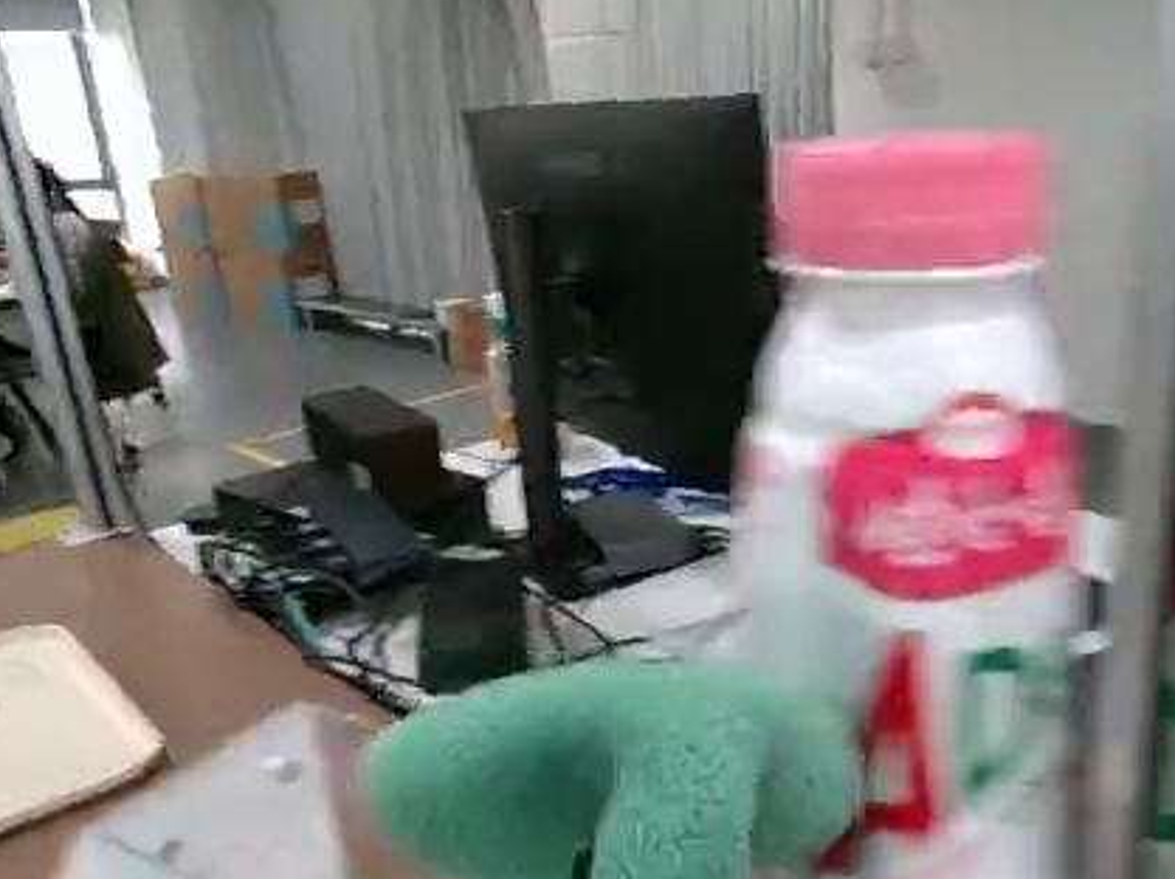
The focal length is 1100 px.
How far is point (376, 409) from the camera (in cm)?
115.9
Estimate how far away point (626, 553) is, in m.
1.013
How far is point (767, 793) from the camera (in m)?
0.147
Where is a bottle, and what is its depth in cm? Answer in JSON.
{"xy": [905, 502], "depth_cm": 15.9}
